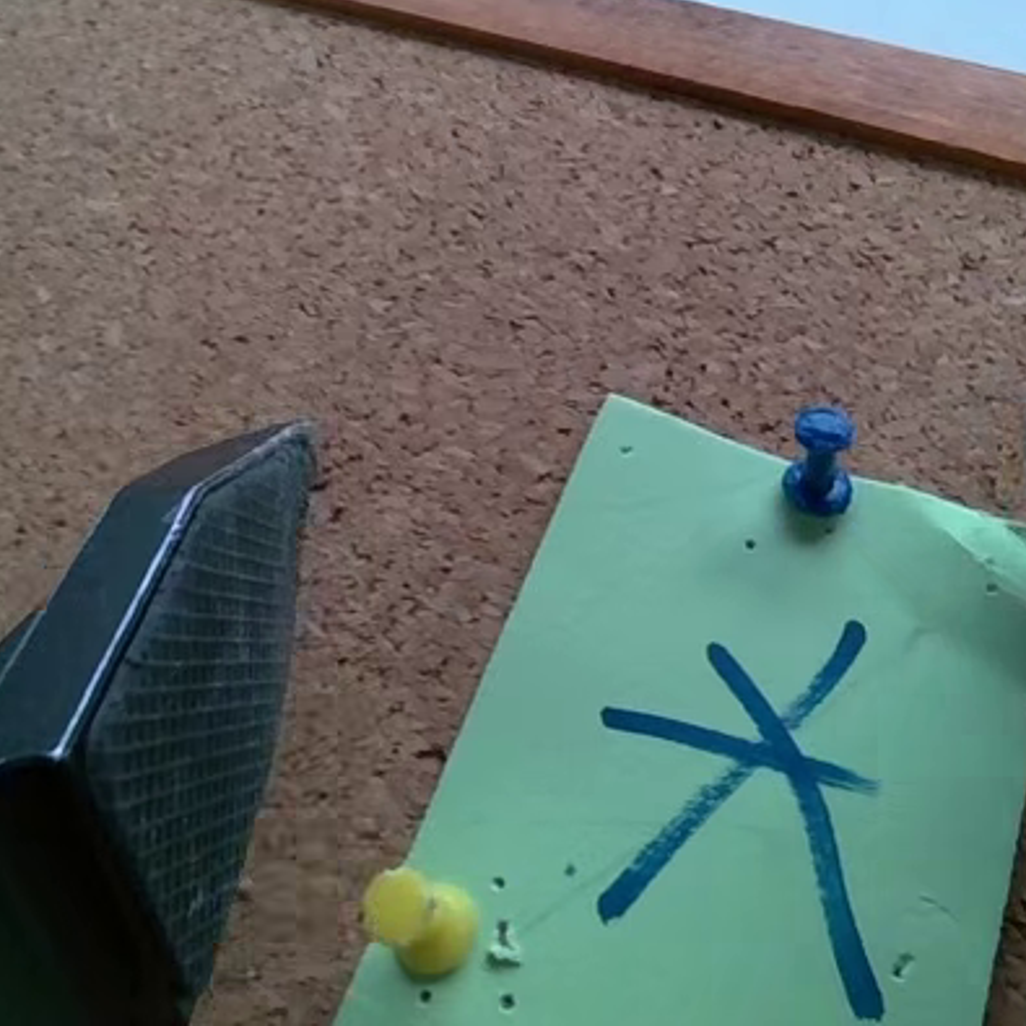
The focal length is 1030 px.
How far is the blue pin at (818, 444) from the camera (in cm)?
11.3
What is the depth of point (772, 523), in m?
0.113
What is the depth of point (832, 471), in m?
0.110
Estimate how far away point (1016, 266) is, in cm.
13.1
